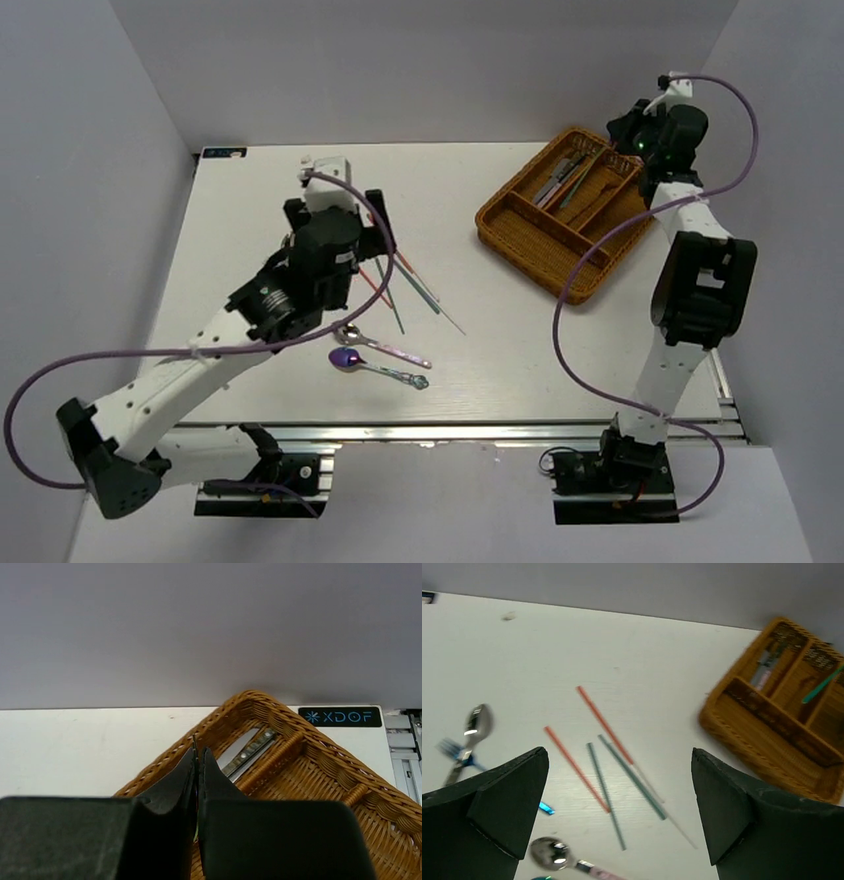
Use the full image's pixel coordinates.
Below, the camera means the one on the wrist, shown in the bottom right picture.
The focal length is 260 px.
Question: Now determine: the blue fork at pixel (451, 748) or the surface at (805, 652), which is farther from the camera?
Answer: The surface at (805, 652)

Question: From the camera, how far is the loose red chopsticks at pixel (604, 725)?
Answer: Approximately 49.7 cm

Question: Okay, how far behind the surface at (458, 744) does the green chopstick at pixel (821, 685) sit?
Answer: Approximately 16.1 cm

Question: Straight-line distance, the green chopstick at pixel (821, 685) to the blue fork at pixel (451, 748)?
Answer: Approximately 77.6 cm

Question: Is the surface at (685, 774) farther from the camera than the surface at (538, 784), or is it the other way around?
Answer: The surface at (685, 774)

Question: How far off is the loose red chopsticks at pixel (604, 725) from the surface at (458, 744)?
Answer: Approximately 25.2 cm

